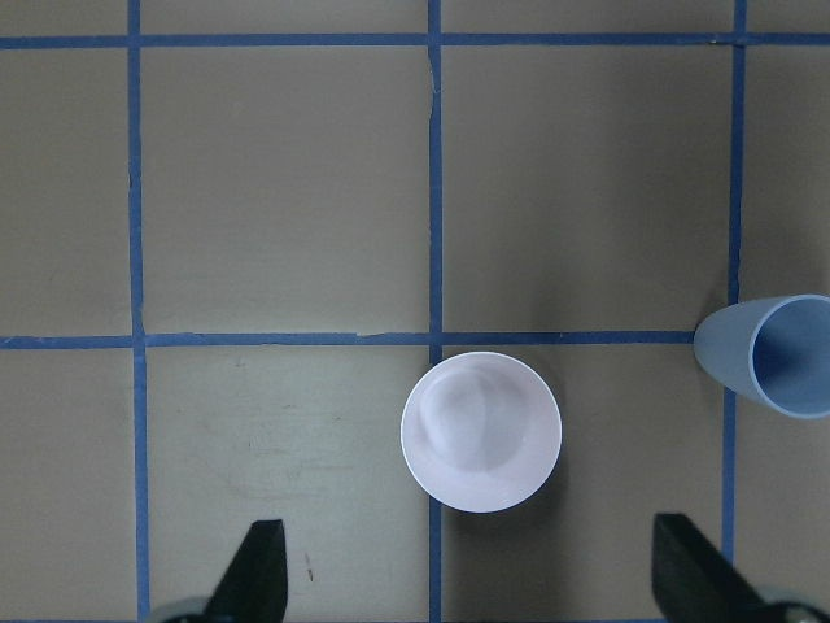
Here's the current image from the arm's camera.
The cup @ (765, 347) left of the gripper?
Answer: no
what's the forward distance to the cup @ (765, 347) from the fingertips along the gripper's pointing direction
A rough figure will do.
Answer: 12 in.
